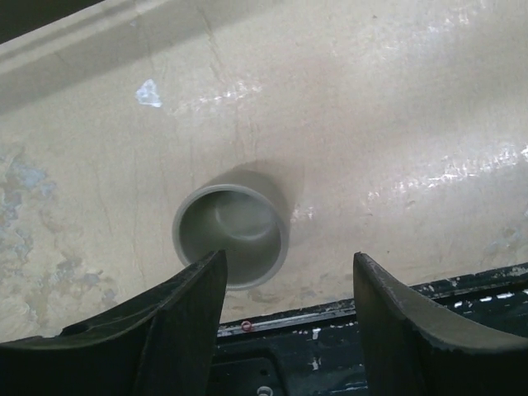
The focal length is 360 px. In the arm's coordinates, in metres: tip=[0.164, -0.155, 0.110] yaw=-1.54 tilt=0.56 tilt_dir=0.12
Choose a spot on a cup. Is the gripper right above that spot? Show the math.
Cup: at (231, 235)
Going straight down, the gripper lands at: (303, 193)
Offset right in the image ≈ -0.050 m
Offset up in the image ≈ -0.029 m
Image right, in the arm's axes = (cos(yaw), sin(yaw)) = (cos(-1.54), sin(-1.54)) = (0.031, -1.000)
Image up, in the arm's axes = (-sin(yaw), cos(yaw)) = (1.000, 0.031)
Move = offset right × image right + offset up × image up = -0.050 × (0.031, -1.000) + (-0.029) × (1.000, 0.031) = (-0.031, 0.049) m
Target = tip + move = (0.164, -0.155) + (-0.031, 0.049) = (0.133, -0.106) m
Length of the move = √((-0.031)² + 0.049²) = 0.058 m
Lined up (within 0.02 m)? 0.058 ≥ 0.02, so no
